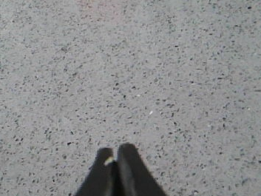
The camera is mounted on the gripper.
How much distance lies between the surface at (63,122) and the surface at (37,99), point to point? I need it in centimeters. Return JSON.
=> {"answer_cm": 3.8}
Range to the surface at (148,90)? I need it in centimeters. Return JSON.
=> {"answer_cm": 27.1}
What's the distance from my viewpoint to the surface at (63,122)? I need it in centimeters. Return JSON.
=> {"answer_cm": 27.3}
